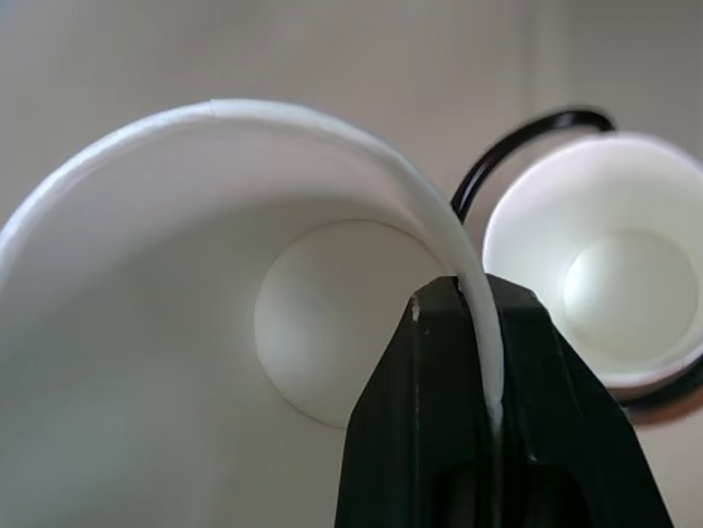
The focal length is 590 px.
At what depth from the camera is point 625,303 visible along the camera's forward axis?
9.41 inches

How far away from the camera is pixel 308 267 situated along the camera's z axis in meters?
0.136

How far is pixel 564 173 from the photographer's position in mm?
223

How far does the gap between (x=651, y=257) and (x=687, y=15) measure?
0.401ft

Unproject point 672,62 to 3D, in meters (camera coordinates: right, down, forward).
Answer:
(0.150, -0.095, 0.262)

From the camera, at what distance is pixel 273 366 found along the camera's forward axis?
14.4 centimetres

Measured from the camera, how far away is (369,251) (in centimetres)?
12.7

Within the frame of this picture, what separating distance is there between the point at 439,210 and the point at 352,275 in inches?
2.28

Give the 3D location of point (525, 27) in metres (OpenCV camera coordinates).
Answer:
(0.091, -0.124, 0.300)

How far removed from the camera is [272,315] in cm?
14.1

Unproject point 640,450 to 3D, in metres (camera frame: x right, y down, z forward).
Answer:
(0.030, 0.019, 0.059)

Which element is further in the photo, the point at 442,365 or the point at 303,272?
the point at 303,272

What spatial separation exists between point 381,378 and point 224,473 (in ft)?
0.216

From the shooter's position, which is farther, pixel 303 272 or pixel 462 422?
pixel 303 272

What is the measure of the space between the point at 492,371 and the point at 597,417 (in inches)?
0.47

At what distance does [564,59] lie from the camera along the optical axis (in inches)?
11.28

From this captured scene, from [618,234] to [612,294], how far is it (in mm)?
26

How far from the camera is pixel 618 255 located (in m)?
0.242

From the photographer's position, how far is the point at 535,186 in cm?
22.3

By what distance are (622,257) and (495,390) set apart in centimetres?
20.4
